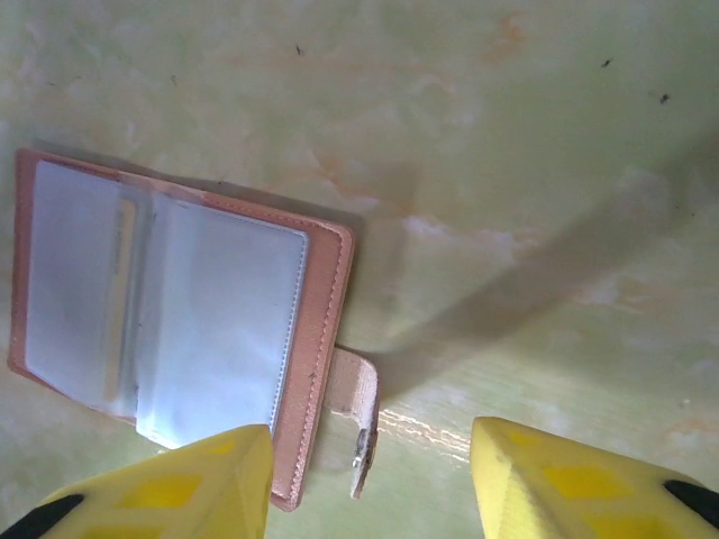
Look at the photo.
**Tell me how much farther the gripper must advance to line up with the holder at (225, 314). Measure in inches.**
Estimated 2.7 in.

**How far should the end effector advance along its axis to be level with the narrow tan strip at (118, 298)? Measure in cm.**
Close to 9.3 cm.

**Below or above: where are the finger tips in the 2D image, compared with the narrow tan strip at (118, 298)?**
In the 2D image, the finger tips are below the narrow tan strip at (118, 298).

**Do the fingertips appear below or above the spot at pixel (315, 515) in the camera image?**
In the camera image, the fingertips are above the spot at pixel (315, 515).

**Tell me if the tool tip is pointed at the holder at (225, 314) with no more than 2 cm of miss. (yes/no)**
no

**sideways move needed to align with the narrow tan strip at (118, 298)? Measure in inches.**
It's 4.1 in to the left.

